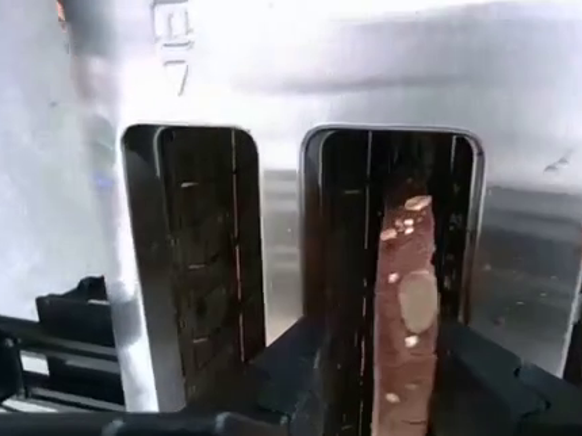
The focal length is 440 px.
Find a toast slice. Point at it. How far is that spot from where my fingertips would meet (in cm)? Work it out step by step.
Where the fingertips would meet: at (379, 322), depth ≈ 10.9 cm
Toast slice: at (397, 325), depth ≈ 8.0 cm
Ahead = object depth - fingertip depth = 8.0 - 10.9 = -2.9 cm
Right of the fingertips ≈ 0.0 cm
Down from the fingertips ≈ -0.4 cm
Straight-line distance = √(ahead² + right² + down²) = √((-2.9)² + 0.0² + (-0.4)²) = 2.9 cm
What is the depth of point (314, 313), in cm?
10.1
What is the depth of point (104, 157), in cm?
10.0
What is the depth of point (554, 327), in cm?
8.4
